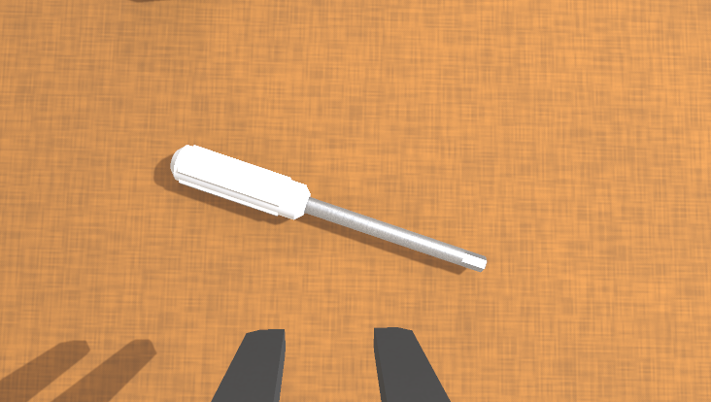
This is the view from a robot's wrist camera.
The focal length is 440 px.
### Give me the depth of pixel (70, 145). A rough figure will do.
Maybe 7 inches.

### From this vantage point, how far off is the screwdriver @ (296, 201)? A rough figure will do.
7 inches, roughly.

### What's the z-distance of pixel (255, 29) from the camera? A rough figure will do.
That's 8 inches.

### How far is pixel (463, 77) from me, looking through this camera? A rough figure will do.
I'd say 8 inches.

### How far into the scene is pixel (518, 214), counting from the camera? A rough figure will do.
8 inches.

### I want to know how far pixel (703, 355) is from the camera. A rough figure will do.
It's about 8 inches away.

### Say whether pixel (571, 107) is located less than 10 inches from the camera that shot this.
Yes.

### From the camera, how far is pixel (303, 120)? A rough figure will do.
8 inches.

